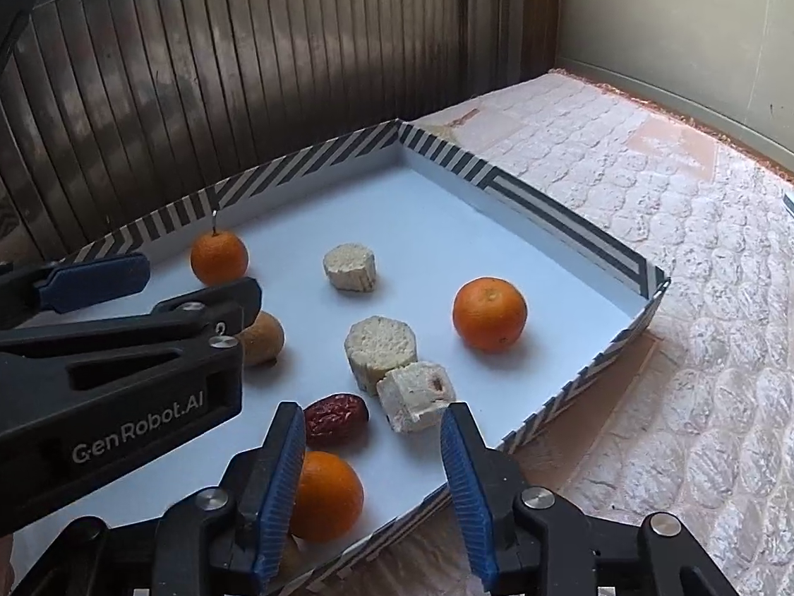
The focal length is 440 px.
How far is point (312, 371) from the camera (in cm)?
19.7
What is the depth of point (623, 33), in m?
0.54
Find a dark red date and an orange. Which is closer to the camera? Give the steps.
Dark red date: at (336, 417), depth ≈ 16.1 cm
Orange: at (328, 497), depth ≈ 12.7 cm
Depths: 12.7 < 16.1
Closer: orange
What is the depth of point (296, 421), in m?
0.11
